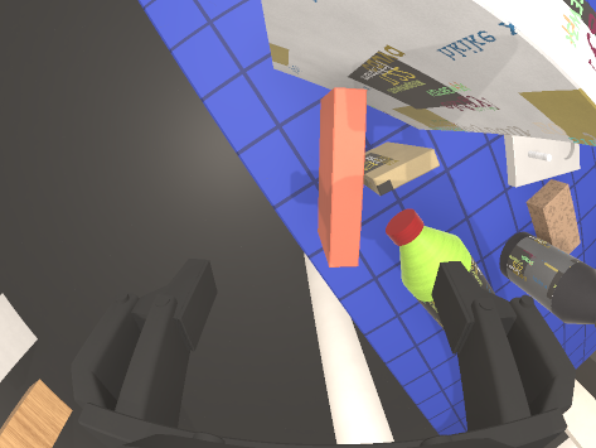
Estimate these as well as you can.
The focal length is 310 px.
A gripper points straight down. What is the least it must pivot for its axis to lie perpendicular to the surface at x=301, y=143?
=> About 0 deg
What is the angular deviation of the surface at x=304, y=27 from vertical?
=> About 0 deg
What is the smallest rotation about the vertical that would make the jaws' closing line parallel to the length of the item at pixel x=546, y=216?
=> About 55 deg
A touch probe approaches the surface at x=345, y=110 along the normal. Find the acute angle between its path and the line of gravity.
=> About 0 deg
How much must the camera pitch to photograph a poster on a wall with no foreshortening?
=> About 73 deg
